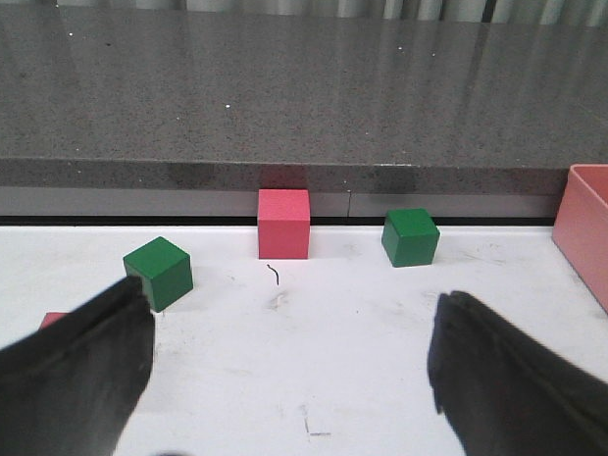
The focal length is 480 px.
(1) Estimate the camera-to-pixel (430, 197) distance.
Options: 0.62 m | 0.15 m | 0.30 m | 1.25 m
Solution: 0.62 m
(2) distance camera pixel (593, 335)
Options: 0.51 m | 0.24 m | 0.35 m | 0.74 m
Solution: 0.51 m
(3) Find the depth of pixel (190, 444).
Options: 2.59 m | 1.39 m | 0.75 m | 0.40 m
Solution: 0.40 m
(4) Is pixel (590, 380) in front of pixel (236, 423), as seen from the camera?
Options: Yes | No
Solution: Yes
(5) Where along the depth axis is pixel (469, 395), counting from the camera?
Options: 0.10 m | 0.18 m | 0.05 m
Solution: 0.10 m
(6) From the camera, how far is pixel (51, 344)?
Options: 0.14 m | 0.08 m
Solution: 0.08 m
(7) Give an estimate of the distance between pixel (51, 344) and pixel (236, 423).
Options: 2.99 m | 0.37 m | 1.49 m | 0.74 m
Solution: 0.37 m
